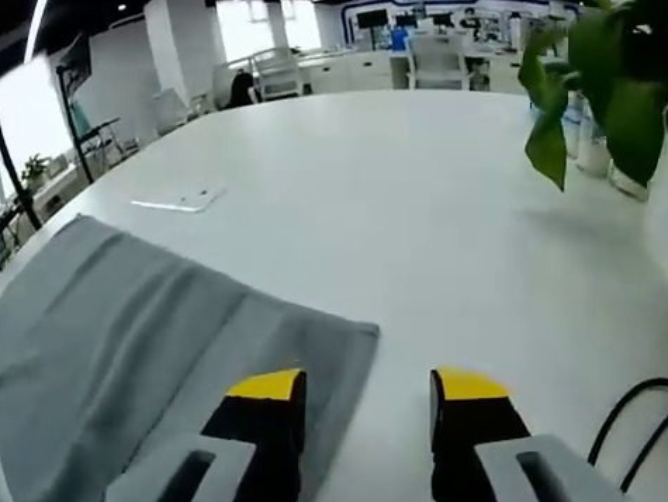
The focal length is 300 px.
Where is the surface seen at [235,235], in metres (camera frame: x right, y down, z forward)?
(-0.095, -0.014, 0.276)

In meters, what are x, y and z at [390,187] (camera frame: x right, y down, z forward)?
(0.057, -0.064, 0.292)

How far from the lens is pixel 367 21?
4.336 m

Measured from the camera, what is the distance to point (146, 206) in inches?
15.95

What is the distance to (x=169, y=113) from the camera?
9.651 feet

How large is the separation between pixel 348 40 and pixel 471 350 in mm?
7341

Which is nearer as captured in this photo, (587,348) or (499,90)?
(587,348)

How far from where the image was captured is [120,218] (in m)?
0.396

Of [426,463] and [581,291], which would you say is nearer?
[426,463]

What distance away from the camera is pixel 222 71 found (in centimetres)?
253.1

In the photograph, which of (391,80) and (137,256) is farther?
(391,80)

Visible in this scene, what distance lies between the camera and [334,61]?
2.250m

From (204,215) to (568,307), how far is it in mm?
360

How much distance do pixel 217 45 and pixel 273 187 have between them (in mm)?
5296

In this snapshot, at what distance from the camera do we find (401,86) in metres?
2.239

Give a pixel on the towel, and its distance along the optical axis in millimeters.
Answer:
(132, 333), 196 millimeters

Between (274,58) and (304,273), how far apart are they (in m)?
2.958

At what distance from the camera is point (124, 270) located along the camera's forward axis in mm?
273
